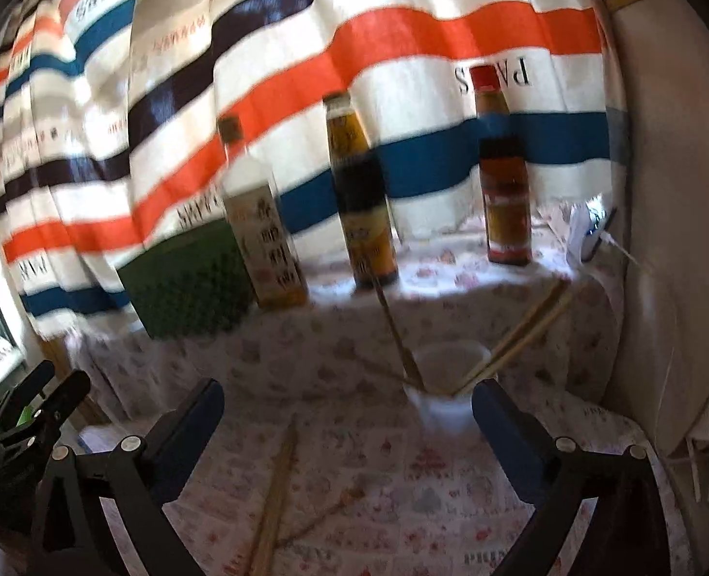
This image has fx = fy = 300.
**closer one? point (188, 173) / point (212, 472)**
Point (212, 472)

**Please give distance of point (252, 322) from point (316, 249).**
132 mm

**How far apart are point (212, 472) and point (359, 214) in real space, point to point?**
387 mm

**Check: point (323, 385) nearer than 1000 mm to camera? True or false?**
True

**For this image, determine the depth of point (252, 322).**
377 mm

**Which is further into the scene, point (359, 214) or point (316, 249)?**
Point (316, 249)

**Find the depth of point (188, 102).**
311 mm

